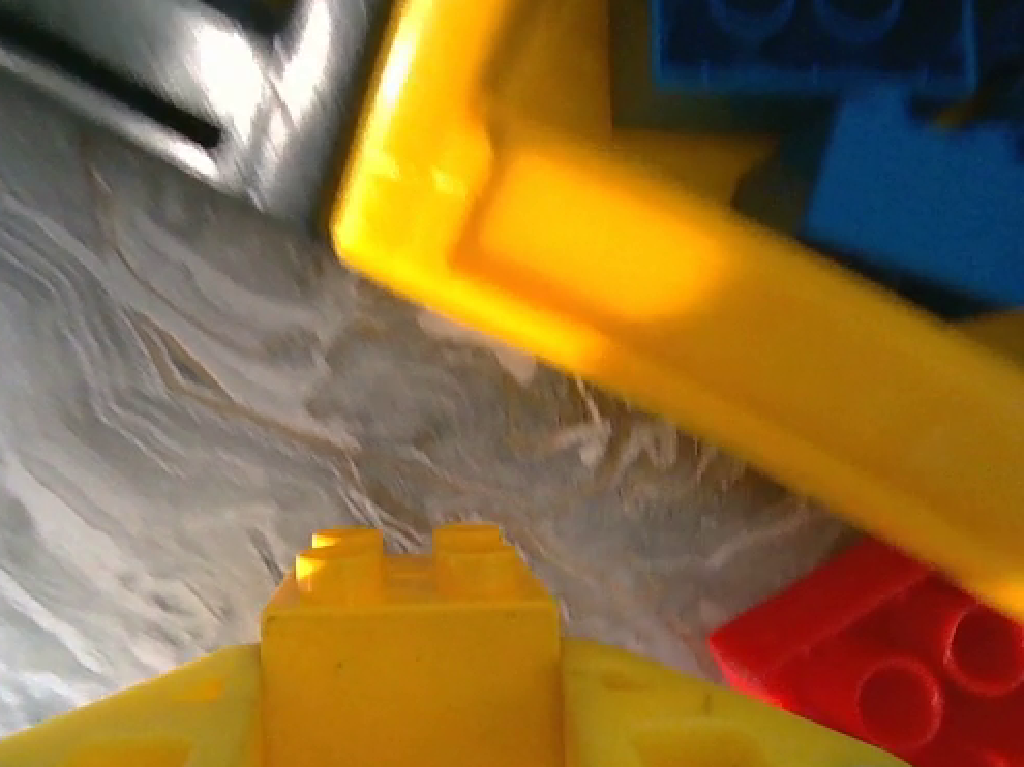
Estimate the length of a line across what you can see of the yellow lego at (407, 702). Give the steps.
Physical size ≈ 2.9 cm
Edges: (261, 706), (561, 699)
Apparent size = √((561 - 261)² + (706 - 699)²) = 300 px
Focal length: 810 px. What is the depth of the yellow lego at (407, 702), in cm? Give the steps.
Depth = focal length · physical size / apparent size = 810 · 2.9 / 300 = 7.8 cm
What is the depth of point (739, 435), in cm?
10.4
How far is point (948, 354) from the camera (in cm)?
9.2
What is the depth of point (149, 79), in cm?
10.1
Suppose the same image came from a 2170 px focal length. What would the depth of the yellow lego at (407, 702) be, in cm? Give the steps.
Depth = focal length · physical size / apparent size = 2170 · 2.9 / 300 = 21.0 cm
